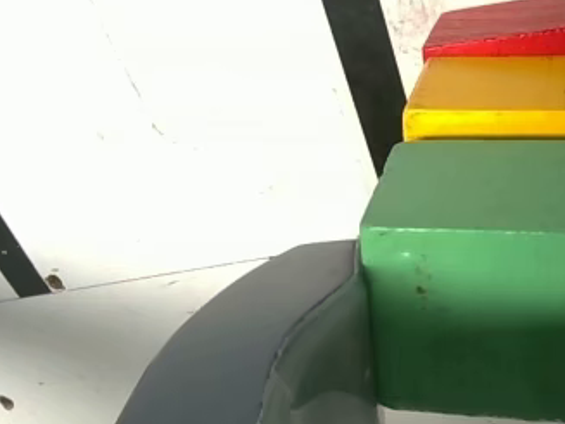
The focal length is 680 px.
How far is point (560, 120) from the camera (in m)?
0.138
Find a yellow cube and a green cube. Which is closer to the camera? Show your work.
Yellow cube: pixel (467, 97), depth ≈ 14.9 cm
Green cube: pixel (482, 231), depth ≈ 10.5 cm
Compare the depths: 10.5 < 14.9
Closer: green cube
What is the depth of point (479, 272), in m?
0.108
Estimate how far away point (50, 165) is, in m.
0.273
